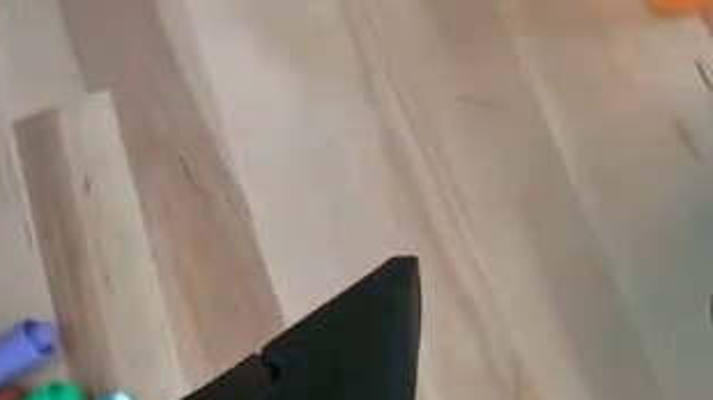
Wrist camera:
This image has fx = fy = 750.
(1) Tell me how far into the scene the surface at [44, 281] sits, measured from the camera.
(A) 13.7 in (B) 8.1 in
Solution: A
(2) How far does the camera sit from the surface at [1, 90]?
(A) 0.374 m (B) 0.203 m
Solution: A
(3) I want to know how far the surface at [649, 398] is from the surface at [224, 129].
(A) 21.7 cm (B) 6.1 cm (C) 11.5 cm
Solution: A
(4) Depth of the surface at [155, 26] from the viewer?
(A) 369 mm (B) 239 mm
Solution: A
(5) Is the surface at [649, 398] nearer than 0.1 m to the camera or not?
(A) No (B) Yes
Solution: A
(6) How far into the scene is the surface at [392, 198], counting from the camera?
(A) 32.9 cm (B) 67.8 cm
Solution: A
